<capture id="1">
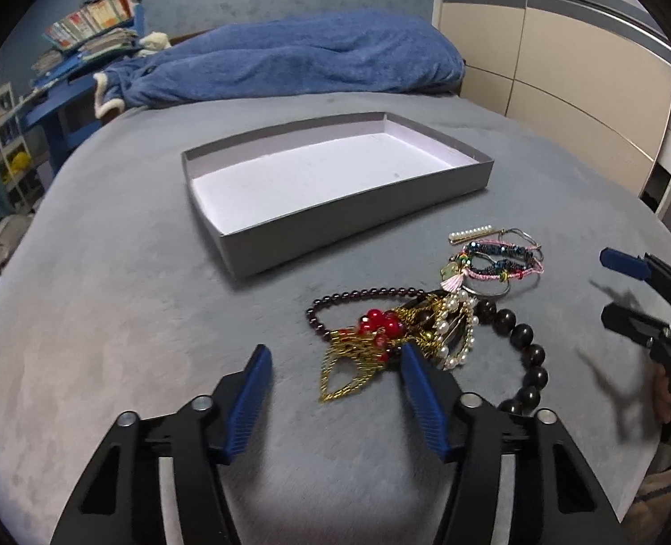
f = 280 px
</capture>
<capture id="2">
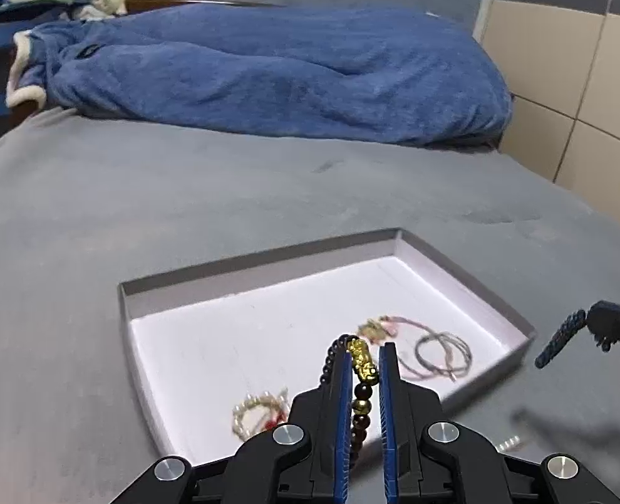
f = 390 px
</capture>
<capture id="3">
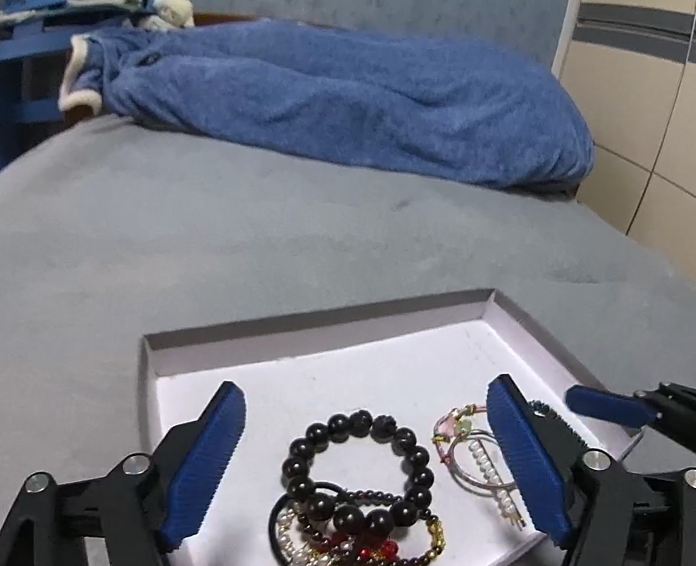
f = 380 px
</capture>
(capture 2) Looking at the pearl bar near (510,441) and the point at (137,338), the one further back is the point at (137,338).
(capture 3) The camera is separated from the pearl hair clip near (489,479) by 0.20 m.
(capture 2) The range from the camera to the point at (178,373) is 0.25 m.
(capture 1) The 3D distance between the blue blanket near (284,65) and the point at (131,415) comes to 1.01 m.
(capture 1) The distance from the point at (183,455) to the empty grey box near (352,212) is 0.16 m.
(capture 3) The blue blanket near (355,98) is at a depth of 0.82 m.
